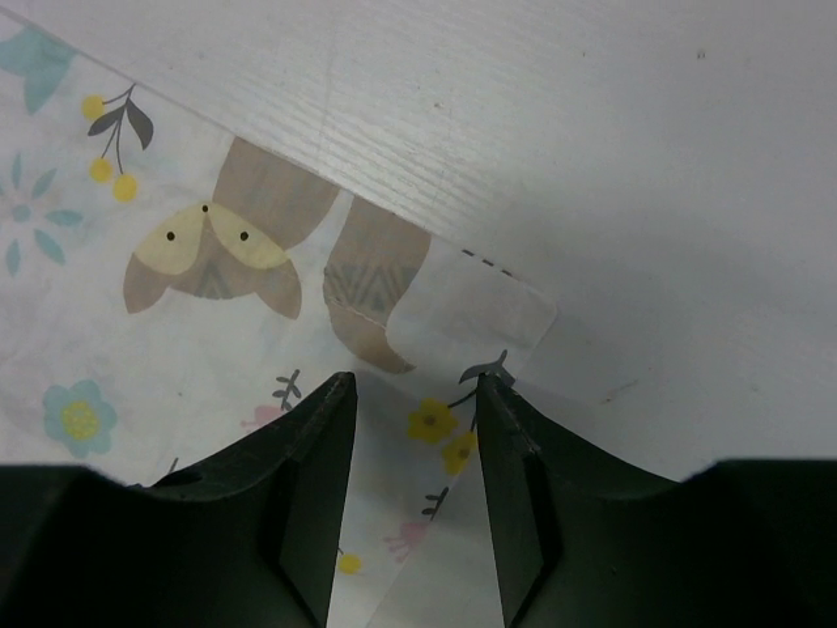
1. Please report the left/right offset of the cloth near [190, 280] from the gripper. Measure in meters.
0.068m left
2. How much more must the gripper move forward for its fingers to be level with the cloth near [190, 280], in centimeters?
around 2.7cm
